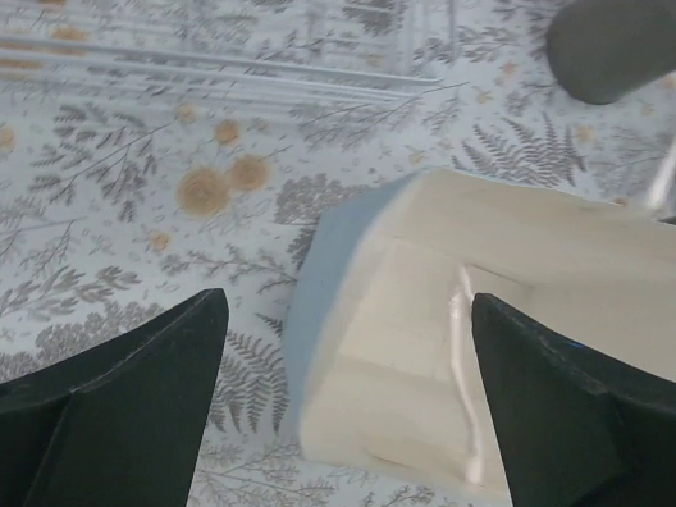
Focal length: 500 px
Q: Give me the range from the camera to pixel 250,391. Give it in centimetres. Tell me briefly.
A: Roughly 41.7 centimetres.
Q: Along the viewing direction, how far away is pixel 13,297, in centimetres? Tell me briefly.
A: Roughly 39.2 centimetres from the viewpoint.
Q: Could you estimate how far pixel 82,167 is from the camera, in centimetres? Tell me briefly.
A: Around 40.4 centimetres.
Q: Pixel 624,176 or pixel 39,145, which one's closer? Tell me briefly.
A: Pixel 39,145 is nearer.
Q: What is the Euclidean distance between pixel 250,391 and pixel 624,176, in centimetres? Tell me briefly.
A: It comes to 40.6 centimetres.
